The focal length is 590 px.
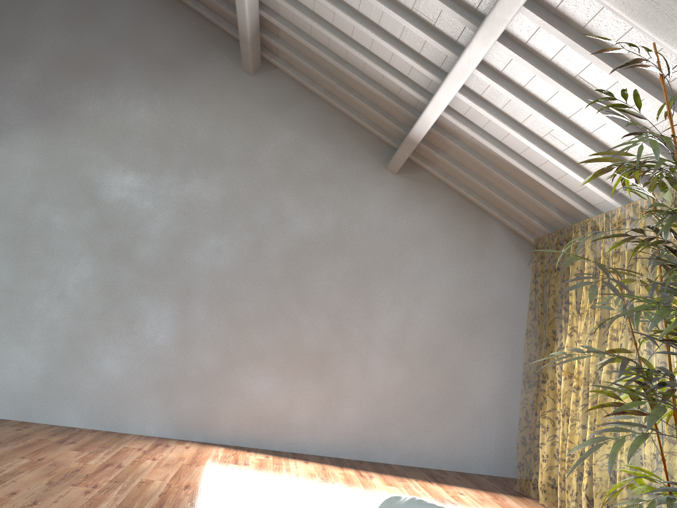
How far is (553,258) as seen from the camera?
15973 millimetres

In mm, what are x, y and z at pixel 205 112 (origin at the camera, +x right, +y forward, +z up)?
(-1499, 6632, 1597)

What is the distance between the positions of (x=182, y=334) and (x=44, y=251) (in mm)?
1697

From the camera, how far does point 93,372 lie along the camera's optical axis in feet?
20.0

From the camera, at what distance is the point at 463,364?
6.55 meters

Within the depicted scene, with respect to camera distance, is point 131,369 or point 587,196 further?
point 131,369

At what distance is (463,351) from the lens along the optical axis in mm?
6574

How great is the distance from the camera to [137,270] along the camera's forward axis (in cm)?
630

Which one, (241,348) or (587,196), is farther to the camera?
(241,348)

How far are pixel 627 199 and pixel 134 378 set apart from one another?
503 cm

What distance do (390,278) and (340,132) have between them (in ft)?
5.82

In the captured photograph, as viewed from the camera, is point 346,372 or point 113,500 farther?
point 346,372

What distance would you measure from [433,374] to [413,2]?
3.89m

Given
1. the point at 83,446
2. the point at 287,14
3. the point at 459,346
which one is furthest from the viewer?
the point at 459,346

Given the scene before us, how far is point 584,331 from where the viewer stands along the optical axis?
21973 millimetres

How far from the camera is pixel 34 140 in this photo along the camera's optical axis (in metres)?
6.37

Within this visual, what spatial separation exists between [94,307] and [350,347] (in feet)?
9.07

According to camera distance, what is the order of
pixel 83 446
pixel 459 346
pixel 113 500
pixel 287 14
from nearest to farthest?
pixel 113 500 → pixel 83 446 → pixel 287 14 → pixel 459 346

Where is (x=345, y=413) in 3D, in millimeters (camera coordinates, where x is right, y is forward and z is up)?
(75, 6330, -1717)

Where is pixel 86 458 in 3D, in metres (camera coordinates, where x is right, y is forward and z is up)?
(-2.05, 4.77, -1.67)

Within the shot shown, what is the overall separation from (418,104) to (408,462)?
375cm

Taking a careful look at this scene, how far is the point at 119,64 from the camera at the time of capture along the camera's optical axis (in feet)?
21.6

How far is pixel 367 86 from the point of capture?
225 inches
